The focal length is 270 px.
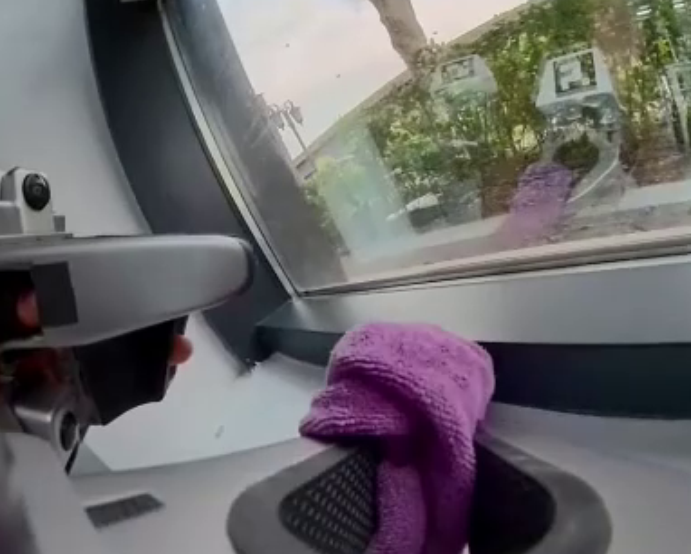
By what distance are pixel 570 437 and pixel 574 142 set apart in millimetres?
169

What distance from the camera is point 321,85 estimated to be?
234 millimetres

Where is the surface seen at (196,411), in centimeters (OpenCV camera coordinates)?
(-22.9, 19.3, 38.1)

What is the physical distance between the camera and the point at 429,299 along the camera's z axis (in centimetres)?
20.1

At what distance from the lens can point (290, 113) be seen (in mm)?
281

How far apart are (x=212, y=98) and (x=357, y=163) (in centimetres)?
29.8

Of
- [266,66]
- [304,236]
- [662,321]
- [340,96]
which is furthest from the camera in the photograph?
[304,236]

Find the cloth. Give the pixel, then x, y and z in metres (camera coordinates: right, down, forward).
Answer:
[404,390], at (0.015, 0.031, 0.069)

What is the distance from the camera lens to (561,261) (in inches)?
5.51

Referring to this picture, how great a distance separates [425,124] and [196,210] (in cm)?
32.6

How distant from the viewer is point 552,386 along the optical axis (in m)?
0.10

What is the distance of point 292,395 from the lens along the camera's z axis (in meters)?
0.29

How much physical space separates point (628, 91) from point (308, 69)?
260mm

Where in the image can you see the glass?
[608, 82]

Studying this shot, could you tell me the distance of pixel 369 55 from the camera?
0.18 metres

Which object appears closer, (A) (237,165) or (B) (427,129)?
(B) (427,129)

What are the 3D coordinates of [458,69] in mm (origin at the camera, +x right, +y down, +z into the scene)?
(65, -138, 144)

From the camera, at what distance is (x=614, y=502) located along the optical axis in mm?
57

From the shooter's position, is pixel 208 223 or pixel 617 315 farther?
pixel 208 223
